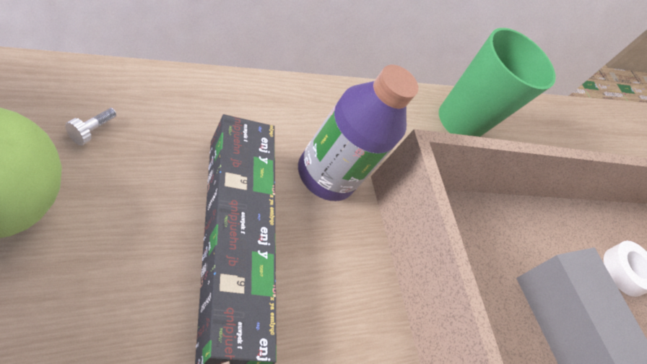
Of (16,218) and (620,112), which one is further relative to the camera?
(620,112)

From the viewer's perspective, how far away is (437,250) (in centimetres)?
41.6

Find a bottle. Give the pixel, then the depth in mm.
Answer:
(357,134), 407 mm

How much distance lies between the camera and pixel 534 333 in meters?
0.489

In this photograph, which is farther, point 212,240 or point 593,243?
point 593,243

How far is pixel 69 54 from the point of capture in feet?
1.451

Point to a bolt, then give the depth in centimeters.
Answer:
[84,129], 39.3 centimeters

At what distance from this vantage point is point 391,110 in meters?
0.399

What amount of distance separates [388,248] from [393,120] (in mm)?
125

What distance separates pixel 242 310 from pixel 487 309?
9.34 inches

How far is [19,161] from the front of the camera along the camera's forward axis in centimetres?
30.8

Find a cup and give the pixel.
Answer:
[495,84]

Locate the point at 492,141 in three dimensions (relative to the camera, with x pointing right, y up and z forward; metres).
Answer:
(0.150, 0.036, 0.489)

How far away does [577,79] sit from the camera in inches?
52.46

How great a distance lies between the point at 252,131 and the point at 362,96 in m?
0.090

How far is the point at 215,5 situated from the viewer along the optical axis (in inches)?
32.75

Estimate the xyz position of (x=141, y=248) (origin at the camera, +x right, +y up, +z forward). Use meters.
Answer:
(-0.127, -0.046, 0.383)

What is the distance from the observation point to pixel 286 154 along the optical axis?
482mm

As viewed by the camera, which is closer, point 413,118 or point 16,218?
point 16,218

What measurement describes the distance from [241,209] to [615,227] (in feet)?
1.491
